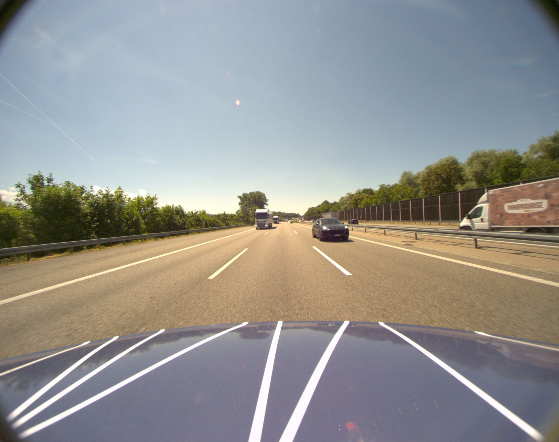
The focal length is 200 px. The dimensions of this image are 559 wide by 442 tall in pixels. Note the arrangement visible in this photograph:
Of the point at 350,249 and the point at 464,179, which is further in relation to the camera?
the point at 464,179

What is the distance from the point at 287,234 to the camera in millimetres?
23481

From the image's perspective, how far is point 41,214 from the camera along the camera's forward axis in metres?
13.0

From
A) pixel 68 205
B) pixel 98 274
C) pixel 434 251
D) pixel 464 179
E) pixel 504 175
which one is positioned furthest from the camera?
pixel 464 179

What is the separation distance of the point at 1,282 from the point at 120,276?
3.57 metres

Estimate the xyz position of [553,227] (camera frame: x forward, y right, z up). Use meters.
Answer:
(8.74, 12.16, -0.18)

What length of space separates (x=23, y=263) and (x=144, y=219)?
17.4 m

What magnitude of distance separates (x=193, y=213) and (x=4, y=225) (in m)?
27.1

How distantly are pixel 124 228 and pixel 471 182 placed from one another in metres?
58.8

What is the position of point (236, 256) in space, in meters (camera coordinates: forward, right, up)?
(9.36, -2.11, -1.59)

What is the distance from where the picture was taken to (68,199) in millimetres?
14118

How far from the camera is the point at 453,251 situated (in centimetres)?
887

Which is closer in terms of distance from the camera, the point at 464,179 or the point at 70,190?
the point at 70,190

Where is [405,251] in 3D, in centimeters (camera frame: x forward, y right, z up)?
(959, 612, -136)

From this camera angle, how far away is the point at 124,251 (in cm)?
1265

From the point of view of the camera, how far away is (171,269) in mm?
7079

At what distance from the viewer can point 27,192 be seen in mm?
14283

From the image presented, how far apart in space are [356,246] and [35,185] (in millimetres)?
23079

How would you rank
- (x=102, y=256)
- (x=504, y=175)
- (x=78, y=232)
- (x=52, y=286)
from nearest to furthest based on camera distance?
1. (x=52, y=286)
2. (x=102, y=256)
3. (x=78, y=232)
4. (x=504, y=175)

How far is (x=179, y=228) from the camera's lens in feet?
110

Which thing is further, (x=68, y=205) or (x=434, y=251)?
(x=68, y=205)

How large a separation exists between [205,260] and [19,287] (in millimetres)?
5140

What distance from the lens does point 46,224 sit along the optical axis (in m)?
12.5
